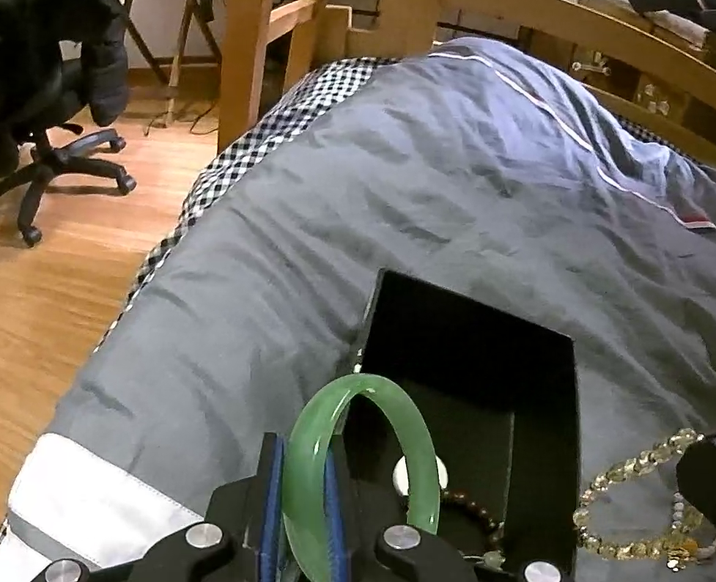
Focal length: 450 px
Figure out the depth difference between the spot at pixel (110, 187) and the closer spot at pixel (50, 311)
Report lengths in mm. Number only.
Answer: 374
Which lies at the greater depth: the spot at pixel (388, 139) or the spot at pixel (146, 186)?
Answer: spot at pixel (146, 186)
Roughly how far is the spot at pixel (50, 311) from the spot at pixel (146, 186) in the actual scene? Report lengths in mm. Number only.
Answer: 557
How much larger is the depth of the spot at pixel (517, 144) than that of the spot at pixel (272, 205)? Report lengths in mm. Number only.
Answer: 119
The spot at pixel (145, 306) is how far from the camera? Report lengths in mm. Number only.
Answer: 227
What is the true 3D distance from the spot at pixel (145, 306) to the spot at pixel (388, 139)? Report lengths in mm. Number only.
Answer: 216
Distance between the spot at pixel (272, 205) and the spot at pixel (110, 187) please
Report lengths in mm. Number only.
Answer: 1323
